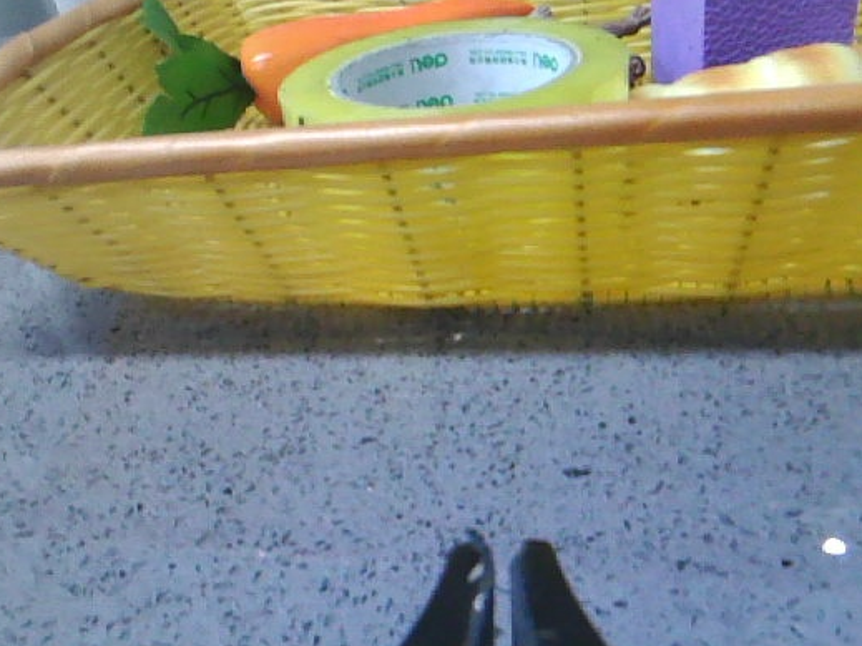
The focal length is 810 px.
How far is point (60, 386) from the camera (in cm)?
24.5
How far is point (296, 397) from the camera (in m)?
0.229
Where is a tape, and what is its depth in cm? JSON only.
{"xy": [497, 63], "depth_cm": 30.0}
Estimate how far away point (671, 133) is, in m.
0.173
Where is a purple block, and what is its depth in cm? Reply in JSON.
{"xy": [696, 32], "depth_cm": 30.7}
